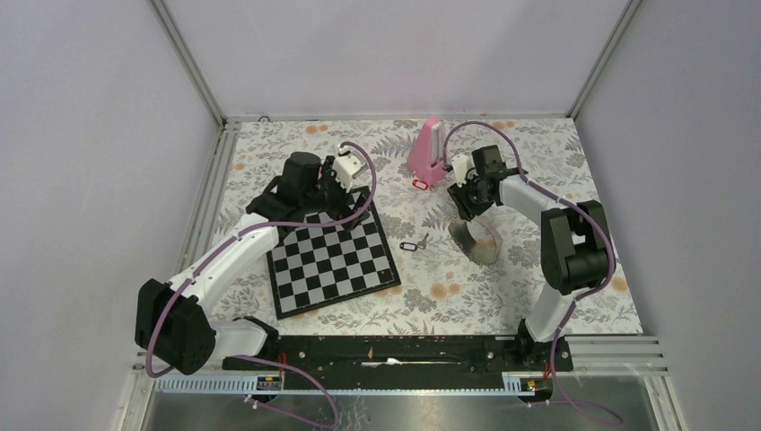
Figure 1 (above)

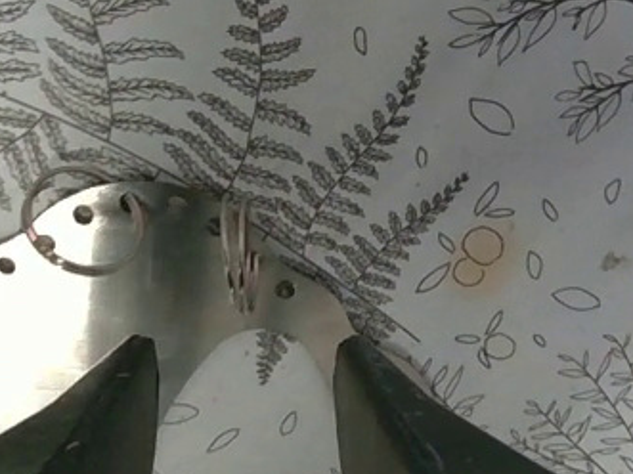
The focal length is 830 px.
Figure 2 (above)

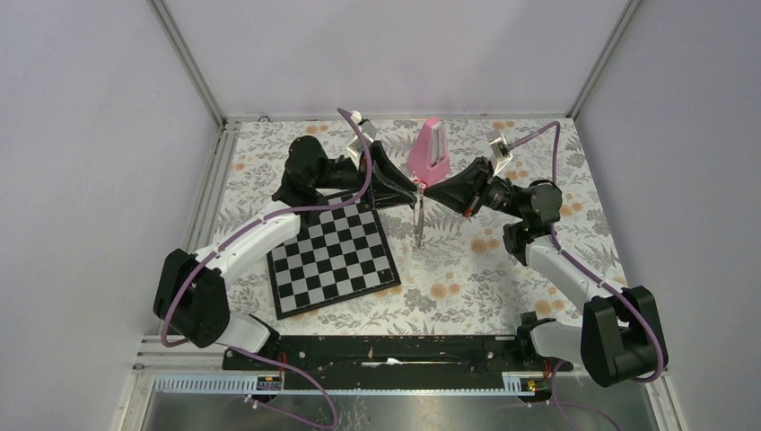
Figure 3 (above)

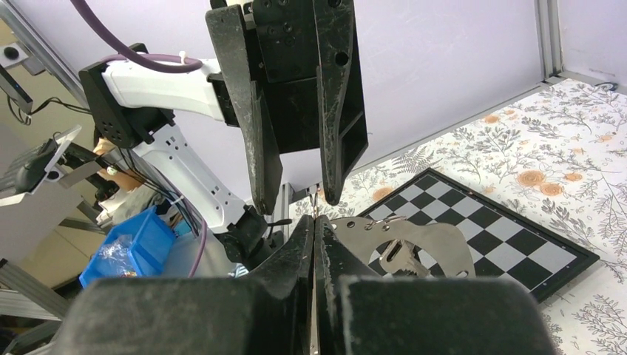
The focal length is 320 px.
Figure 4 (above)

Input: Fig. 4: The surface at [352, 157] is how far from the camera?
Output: 0.203 m.
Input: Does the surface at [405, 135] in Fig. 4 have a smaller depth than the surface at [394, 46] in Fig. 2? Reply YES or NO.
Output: NO.
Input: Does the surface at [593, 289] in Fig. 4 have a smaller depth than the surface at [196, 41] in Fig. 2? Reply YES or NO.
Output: NO.
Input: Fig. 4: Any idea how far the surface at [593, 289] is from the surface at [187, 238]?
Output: 0.886 m.
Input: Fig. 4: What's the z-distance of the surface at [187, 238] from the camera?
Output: 0.918 m.
